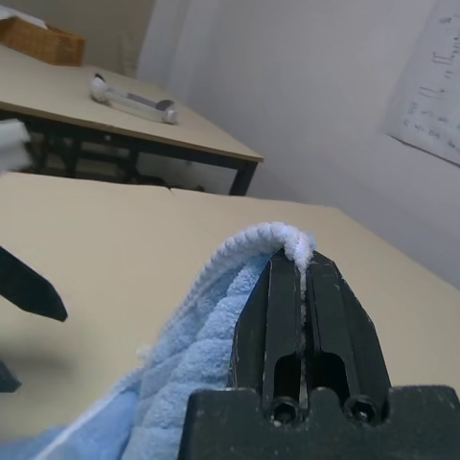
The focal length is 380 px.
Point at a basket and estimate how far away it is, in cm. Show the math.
Location: (53, 45)
Opposite edges: (21, 51), (31, 23)
Size in the image = sqrt((31 - 21)^2 + (51 - 23)^2) = 30 px
Actual size ≈ 11.6 cm
Depth = focal length * actual size / size in the image = 380 * 11.6 / 30 = 146.9 cm
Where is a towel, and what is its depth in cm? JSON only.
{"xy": [197, 355], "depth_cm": 12.6}
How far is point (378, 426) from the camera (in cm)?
6.0
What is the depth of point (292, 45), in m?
1.782
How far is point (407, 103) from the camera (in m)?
1.370
